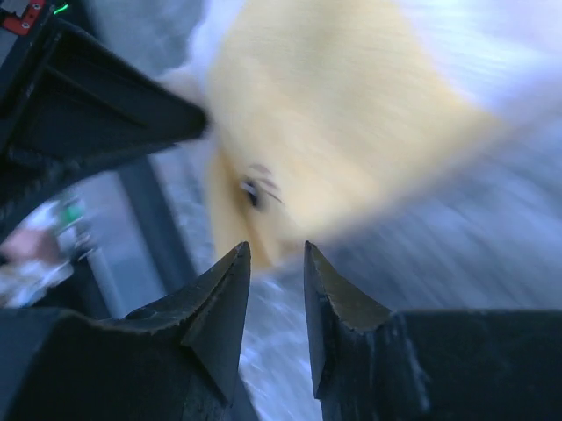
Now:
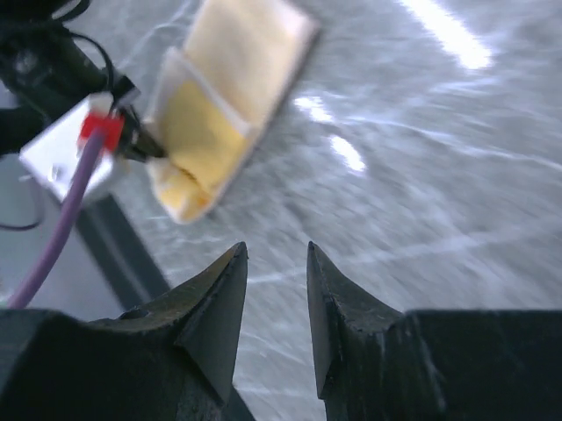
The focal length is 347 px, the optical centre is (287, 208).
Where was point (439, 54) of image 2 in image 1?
out of view
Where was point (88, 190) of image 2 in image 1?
moved
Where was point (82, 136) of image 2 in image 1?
out of view
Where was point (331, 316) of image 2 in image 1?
on the gripper
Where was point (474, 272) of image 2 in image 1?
out of view
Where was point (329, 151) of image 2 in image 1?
out of view
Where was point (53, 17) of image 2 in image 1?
out of view
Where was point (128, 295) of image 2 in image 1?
[165, 279]
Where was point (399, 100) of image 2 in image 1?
out of view
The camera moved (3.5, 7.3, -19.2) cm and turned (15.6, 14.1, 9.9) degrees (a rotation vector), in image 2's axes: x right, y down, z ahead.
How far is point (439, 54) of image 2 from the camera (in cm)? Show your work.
Match in image 1: out of view, so can't triangulate
Depth by eye ~ 23.0 cm
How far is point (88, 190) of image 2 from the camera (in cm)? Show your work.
Match in image 1: it moved, so can't triangulate
Depth by eye ~ 21.2 cm
